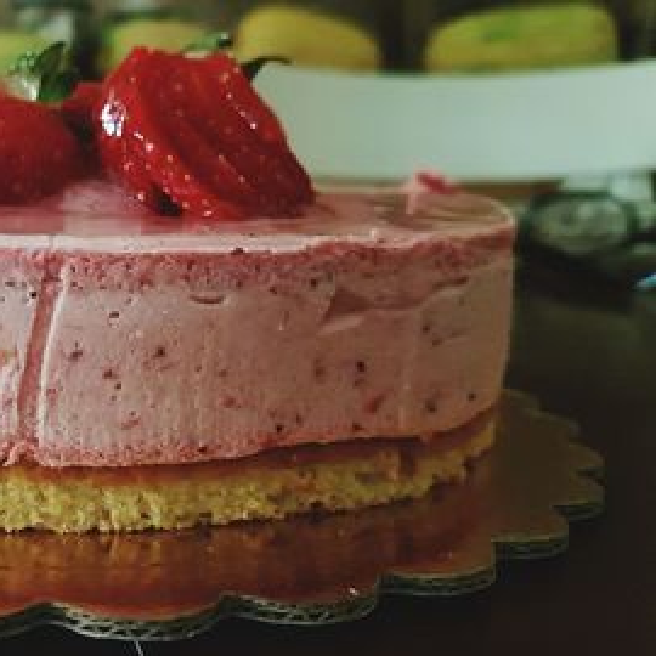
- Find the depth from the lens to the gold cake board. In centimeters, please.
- About 42.1 cm.
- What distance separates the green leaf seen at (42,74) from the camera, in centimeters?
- About 50.0 cm.
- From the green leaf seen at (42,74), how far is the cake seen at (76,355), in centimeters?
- About 8.7 cm.
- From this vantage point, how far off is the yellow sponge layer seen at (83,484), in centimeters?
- About 45.0 cm.
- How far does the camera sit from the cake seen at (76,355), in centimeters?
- About 44.0 cm.
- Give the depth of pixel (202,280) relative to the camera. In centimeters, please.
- About 43.8 cm.
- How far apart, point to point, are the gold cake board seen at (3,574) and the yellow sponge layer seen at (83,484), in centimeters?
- About 3.6 cm.
